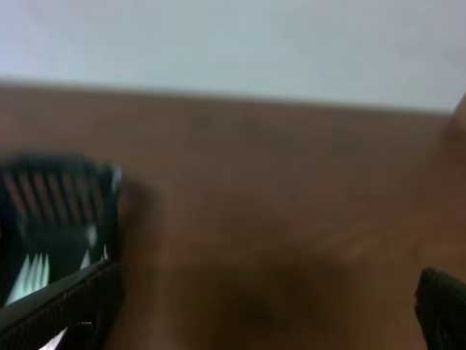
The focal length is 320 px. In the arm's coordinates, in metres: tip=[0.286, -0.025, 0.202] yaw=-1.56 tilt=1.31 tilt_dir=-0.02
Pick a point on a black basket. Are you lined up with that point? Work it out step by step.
Black basket: pixel (38, 200)
Spot straight below the gripper: below the picture
Gap right in the picture: about -0.207 m
Gap up in the picture: about 0.162 m
Picture right, in the arm's axes = (cos(yaw), sin(yaw)) = (cos(-1.56), sin(-1.56)) = (0.011, -1.000)
Picture up, in the arm's axes = (-sin(yaw), cos(yaw)) = (1.000, 0.011)
Move = gap right * picture right + gap up * picture up = -0.207 * (0.011, -1.000) + 0.162 * (1.000, 0.011) = (0.160, 0.209) m
Goal = tip + move = (0.286, -0.025) + (0.160, 0.209) = (0.446, 0.184) m
Length of the move = sqrt(0.160^2 + 0.209^2) = 0.263 m
Lined up (within 0.02 m)? 0.263 >= 0.02, so no
